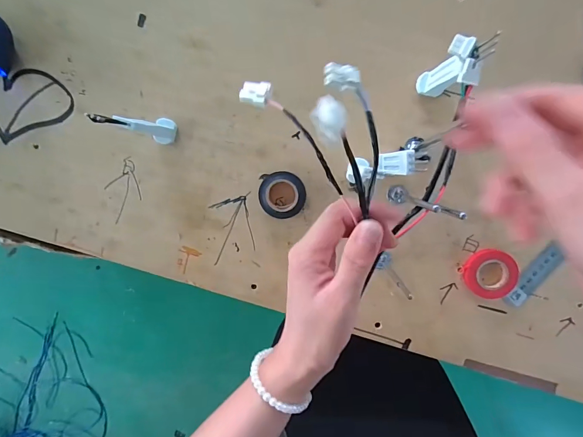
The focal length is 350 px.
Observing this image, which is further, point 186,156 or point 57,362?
point 57,362

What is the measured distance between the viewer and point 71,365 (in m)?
1.271

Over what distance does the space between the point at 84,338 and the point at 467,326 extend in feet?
4.277

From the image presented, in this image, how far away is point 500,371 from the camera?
1.449 ft

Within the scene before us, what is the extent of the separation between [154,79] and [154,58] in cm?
2.2

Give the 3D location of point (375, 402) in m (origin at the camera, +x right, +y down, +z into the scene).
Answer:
(0.121, 0.267, 0.509)

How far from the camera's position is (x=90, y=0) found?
1.315 feet

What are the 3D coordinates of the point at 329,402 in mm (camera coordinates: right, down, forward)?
(55, 267, 506)

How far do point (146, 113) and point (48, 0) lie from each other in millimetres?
169

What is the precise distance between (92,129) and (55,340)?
1.175 meters

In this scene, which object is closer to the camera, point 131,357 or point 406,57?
point 406,57

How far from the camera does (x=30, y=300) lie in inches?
48.92

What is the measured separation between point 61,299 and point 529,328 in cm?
138.6

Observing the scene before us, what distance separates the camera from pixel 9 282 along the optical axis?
122.1cm

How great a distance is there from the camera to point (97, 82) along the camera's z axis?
0.410 m

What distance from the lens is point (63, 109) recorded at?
415 millimetres

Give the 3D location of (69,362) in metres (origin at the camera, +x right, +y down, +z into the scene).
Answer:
(-0.804, 0.522, 1.270)

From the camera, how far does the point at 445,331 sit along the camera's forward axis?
17.28 inches

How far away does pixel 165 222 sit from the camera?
43.1 centimetres

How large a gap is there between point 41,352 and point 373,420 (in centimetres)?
129.9

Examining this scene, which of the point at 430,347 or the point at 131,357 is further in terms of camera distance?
the point at 131,357
